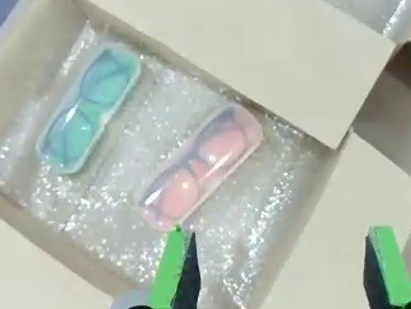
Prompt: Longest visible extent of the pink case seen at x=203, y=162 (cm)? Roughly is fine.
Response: 16

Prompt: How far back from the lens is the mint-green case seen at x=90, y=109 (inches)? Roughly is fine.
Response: 21

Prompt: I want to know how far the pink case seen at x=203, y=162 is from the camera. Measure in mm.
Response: 523

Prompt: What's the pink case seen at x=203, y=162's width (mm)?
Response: 57

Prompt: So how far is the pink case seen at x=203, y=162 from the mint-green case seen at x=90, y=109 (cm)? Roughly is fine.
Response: 15

